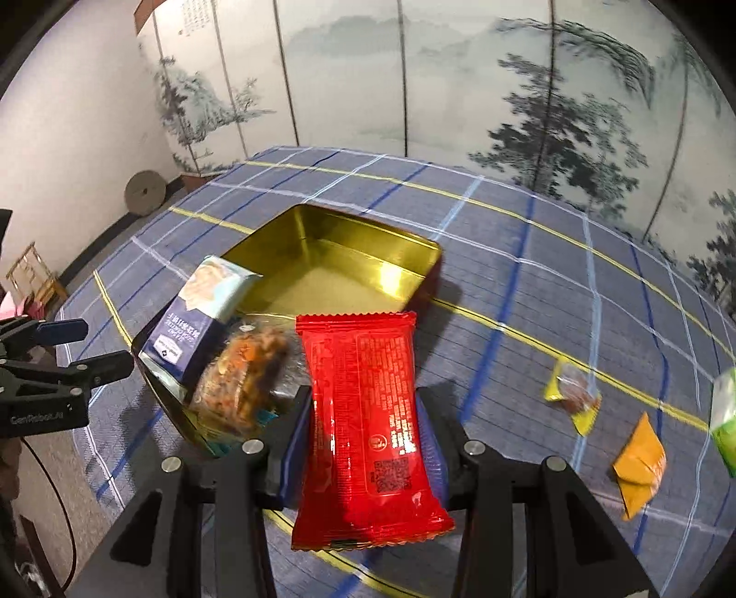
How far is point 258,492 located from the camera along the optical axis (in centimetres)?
6.1

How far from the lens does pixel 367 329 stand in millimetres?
134

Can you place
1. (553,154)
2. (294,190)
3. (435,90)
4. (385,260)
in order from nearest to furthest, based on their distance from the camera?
(385,260) < (294,190) < (553,154) < (435,90)

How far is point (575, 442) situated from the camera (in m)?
0.155

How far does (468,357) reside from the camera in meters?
0.213

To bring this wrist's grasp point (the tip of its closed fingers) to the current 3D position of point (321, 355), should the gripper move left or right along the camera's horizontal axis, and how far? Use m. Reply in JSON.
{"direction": "left", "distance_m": 0.019}

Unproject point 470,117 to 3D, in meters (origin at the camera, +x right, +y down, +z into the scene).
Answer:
(0.350, -0.649, 0.696)

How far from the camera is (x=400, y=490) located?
87mm

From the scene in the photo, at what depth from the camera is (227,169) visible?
1.465 metres

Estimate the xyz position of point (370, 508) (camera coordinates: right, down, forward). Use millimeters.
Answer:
(3, 66, 82)

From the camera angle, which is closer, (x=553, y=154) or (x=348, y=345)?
(x=348, y=345)

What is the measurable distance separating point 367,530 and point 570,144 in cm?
99.2

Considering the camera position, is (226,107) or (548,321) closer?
(548,321)

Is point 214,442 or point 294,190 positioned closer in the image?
point 214,442

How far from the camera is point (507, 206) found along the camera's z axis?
0.368 meters

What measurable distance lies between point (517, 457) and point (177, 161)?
249.1 cm

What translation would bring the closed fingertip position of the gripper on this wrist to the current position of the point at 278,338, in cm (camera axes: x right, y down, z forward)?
(-5.8, -2.2, 5.7)

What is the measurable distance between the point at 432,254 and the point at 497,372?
11.4 centimetres

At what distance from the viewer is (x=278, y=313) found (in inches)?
10.16

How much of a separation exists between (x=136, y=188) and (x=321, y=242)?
289.4 cm

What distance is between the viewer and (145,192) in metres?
1.967

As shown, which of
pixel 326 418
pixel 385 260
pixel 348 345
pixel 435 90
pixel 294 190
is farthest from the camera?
pixel 435 90

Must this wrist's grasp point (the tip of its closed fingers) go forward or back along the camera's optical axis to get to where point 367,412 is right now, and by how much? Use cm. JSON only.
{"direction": "back", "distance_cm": 2.3}

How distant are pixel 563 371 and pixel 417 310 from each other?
129 millimetres

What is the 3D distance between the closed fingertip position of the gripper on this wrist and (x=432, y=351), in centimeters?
10.6

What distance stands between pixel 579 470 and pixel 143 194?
127.56 inches

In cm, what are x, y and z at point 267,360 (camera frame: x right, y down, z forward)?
(-6.2, 2.8, 17.7)
